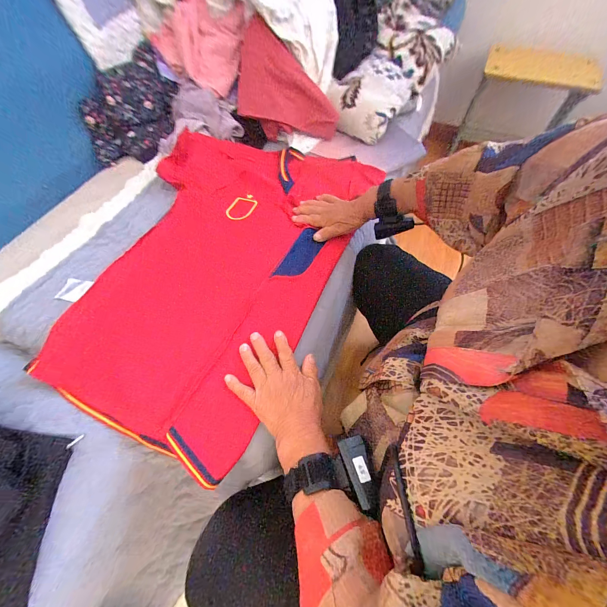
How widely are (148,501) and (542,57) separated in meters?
1.55

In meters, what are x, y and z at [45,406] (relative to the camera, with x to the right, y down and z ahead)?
(-0.363, 0.145, 0.372)

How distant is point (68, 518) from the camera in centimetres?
33.2

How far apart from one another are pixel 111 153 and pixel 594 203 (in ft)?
2.85

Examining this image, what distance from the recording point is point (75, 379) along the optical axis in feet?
1.30

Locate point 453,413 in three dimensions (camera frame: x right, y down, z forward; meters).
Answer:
(0.109, 0.081, 0.193)

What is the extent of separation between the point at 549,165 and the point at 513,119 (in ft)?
3.93

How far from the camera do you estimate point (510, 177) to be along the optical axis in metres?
0.28

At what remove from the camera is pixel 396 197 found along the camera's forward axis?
0.44 m

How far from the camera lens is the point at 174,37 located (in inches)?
25.62

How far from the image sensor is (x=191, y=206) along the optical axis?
554 mm

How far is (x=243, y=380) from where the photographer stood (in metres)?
0.39

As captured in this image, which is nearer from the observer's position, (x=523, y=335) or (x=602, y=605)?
(x=602, y=605)

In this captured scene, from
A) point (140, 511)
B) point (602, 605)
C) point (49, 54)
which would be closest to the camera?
point (602, 605)

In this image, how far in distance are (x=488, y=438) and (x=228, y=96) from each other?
0.86 metres

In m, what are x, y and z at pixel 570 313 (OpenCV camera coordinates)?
(0.137, 0.005, 0.135)

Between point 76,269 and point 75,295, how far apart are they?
0.184 ft

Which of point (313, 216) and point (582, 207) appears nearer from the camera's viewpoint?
point (582, 207)

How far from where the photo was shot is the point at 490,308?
0.22m

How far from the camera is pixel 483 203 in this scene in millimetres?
316

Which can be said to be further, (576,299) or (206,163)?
(206,163)

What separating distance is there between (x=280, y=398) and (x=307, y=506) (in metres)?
0.12

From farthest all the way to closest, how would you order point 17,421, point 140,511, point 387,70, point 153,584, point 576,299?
point 387,70 → point 153,584 → point 140,511 → point 17,421 → point 576,299
